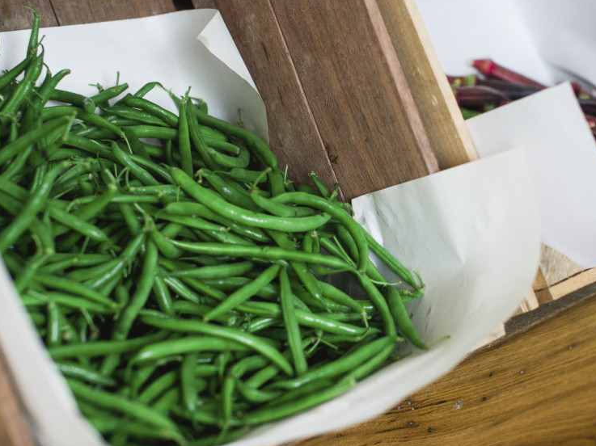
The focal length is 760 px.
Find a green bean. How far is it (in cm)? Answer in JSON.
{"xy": [224, 334], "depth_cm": 42.8}
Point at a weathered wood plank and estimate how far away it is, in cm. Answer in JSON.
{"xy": [340, 46], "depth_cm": 51.1}
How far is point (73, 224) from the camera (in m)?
0.432
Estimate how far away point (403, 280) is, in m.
0.514
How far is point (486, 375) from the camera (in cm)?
62.5
